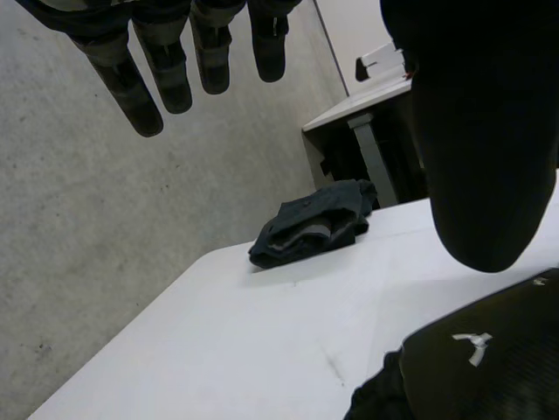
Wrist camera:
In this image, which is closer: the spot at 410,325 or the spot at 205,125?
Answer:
The spot at 410,325.
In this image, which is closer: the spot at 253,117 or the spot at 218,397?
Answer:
The spot at 218,397.
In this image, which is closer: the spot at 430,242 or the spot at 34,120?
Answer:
The spot at 430,242.
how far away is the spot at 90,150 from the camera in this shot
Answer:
27.5 in.
